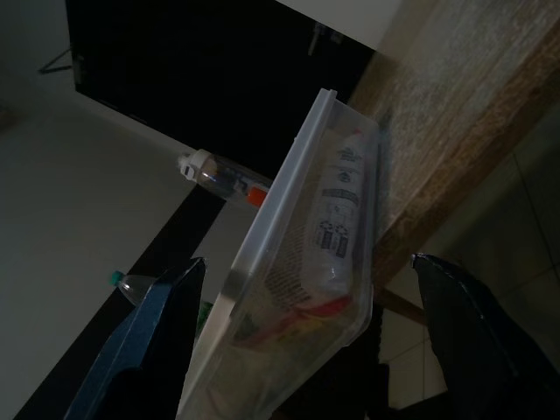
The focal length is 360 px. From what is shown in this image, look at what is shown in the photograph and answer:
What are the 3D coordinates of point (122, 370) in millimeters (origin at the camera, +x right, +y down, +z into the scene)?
(-28, 30, 64)

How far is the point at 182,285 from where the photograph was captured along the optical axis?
8.8 centimetres

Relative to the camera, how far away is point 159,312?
7.5 centimetres

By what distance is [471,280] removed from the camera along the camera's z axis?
0.09 meters

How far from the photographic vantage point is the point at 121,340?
0.07 metres

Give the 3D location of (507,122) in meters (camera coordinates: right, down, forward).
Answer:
(0.087, -0.032, 0.137)

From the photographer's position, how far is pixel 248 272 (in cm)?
13.7

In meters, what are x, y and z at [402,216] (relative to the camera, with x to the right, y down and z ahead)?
(0.057, 0.006, 0.167)

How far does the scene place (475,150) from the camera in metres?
0.14

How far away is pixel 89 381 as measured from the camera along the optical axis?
6.2 centimetres

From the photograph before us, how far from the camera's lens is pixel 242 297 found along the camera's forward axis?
136 millimetres

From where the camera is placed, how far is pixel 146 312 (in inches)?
2.97
